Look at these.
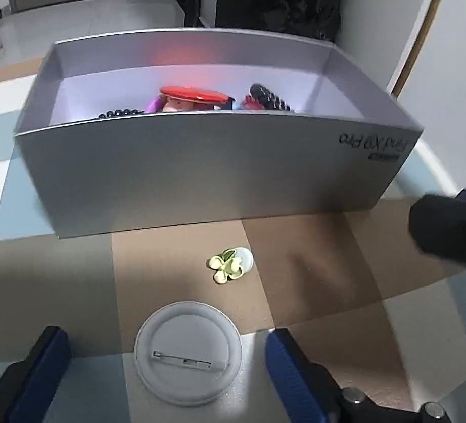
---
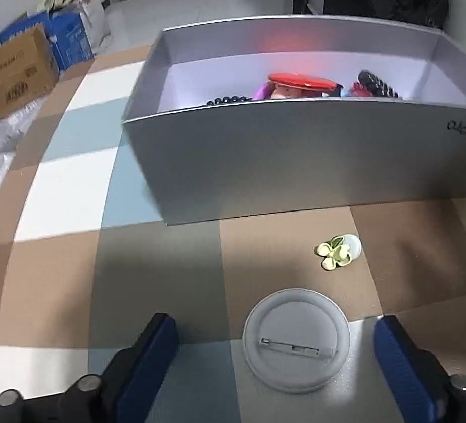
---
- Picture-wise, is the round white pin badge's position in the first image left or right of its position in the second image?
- Left.
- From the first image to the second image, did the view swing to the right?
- No.
